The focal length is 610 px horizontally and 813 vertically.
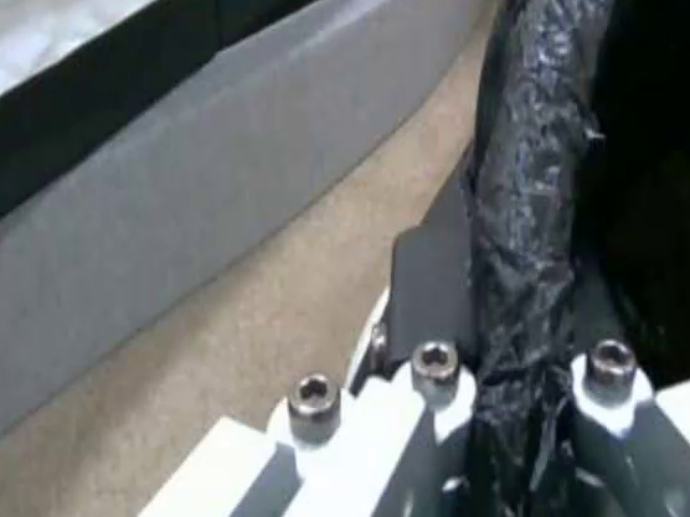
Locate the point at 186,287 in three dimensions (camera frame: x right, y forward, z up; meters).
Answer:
(-0.165, 0.676, -0.022)

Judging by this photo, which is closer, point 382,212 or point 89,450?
point 89,450

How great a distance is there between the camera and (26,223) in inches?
20.04

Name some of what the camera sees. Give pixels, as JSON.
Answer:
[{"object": "trash bin", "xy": [540, 146]}]

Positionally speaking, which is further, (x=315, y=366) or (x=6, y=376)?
(x=315, y=366)

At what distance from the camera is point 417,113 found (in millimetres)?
885

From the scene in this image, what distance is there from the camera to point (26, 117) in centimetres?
45.5

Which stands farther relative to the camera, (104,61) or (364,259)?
(364,259)

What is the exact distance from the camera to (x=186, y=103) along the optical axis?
574 millimetres

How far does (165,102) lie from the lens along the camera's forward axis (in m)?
0.567

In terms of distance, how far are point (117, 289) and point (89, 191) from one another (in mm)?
95

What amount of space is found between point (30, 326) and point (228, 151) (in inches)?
8.23

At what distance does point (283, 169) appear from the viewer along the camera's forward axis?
0.708 m

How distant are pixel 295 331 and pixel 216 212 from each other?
0.125 metres

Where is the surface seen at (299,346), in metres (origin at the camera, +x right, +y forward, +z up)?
(-0.045, 0.652, -0.068)

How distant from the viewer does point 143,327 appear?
0.658 m

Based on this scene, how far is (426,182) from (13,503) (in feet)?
1.673

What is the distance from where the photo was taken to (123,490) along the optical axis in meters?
0.566
